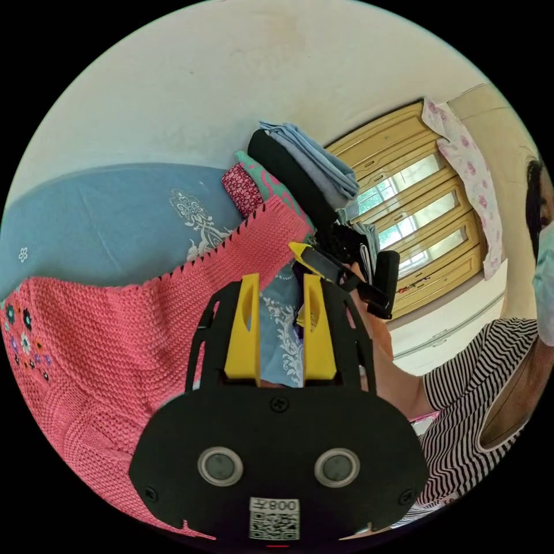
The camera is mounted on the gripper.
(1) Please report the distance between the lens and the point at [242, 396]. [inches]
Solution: 1.9 in
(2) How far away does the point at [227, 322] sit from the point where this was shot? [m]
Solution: 0.083 m
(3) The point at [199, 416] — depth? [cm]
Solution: 4.0 cm
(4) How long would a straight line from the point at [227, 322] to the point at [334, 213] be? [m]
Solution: 0.609 m
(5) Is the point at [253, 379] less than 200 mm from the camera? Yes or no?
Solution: yes
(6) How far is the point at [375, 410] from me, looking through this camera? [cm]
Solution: 4.1 cm
